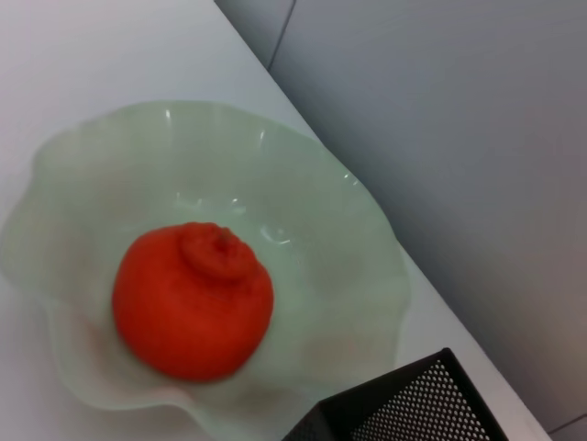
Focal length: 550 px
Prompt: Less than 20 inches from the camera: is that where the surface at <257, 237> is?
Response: yes

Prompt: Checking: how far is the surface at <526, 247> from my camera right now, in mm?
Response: Somewhere near 388 millimeters.

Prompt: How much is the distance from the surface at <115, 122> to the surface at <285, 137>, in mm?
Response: 109 millimeters or so.

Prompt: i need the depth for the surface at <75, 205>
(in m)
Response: The depth is 0.305 meters.

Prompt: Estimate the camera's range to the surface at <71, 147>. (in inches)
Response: About 12.1 inches from the camera.

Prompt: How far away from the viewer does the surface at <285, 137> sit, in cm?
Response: The camera is 37.2 centimeters from the surface at <285, 137>.

